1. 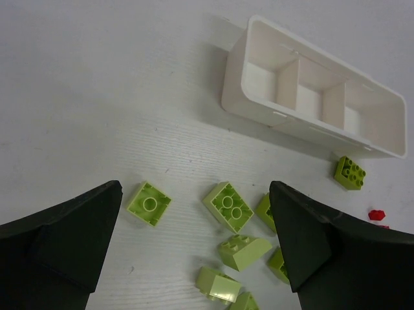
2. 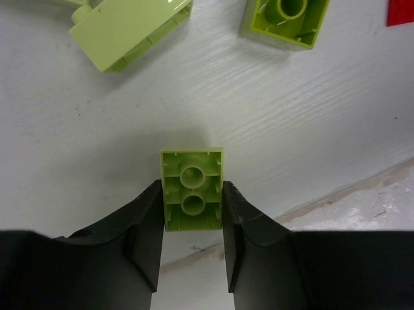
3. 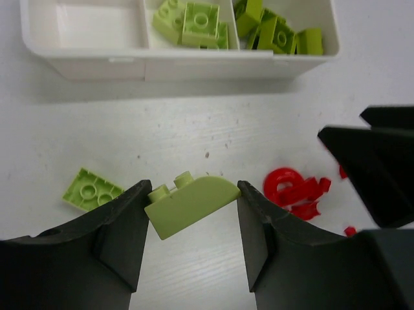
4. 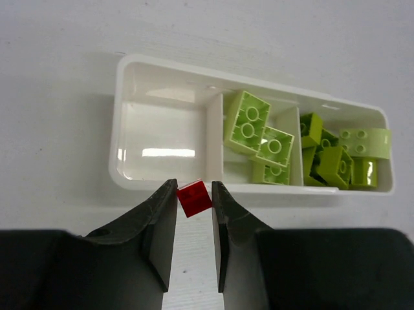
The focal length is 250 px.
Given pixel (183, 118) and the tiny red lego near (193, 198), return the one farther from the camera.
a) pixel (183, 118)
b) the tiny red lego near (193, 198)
a

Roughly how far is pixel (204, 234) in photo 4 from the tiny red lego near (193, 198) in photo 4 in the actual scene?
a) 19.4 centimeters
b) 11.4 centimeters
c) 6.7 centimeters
b

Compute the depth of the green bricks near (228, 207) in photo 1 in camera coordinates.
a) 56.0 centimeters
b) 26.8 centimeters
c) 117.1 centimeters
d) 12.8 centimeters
b

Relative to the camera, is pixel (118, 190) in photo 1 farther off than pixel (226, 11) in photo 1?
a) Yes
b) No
b

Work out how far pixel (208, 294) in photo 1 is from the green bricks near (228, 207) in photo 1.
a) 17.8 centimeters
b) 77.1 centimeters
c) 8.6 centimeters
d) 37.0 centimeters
c

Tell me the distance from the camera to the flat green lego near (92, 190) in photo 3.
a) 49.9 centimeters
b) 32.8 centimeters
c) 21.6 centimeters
c

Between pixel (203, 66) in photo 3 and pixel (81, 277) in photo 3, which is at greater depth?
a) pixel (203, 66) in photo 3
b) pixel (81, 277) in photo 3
a

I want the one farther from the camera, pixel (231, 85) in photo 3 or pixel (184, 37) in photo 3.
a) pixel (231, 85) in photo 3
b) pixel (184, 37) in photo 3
a

